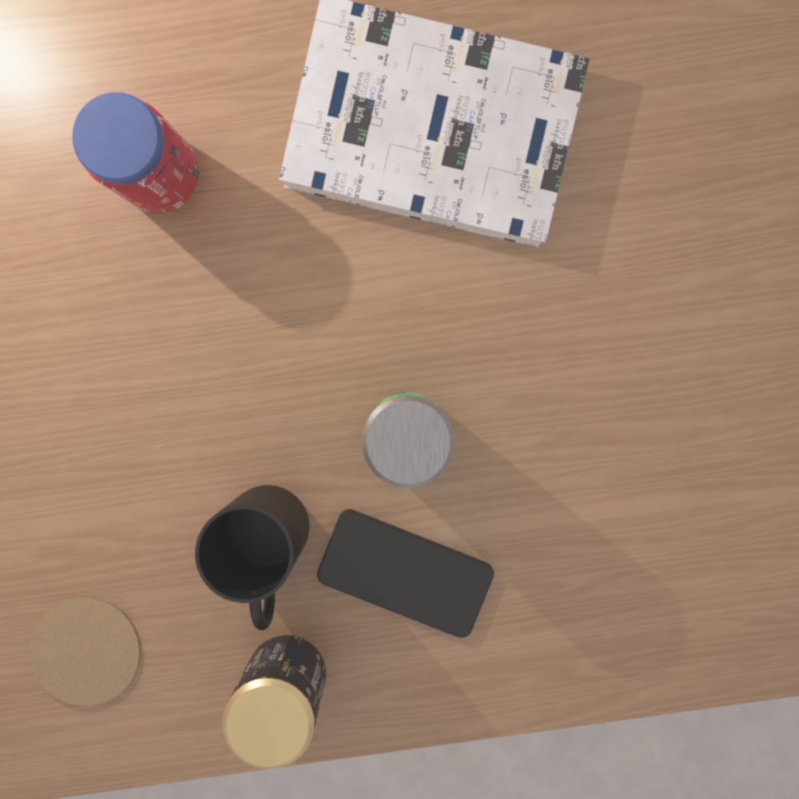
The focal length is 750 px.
1. Work out whether the jar near 135,152 or the spot at pixel 725,305 is the more distant one.
spot at pixel 725,305
2. the depth at the can near 407,440? (Unit: cm) A rough figure will do. Leave out the unit.
59
3. From where the camera is, is the spot at pixel 411,474 the more distant one compared to the spot at pixel 451,415?
No
4. If I drew a straight line from the phone near 405,573 to the book near 433,121, how long would it be? (Unit: cm) A rough figure will do. Leave out the unit.
41
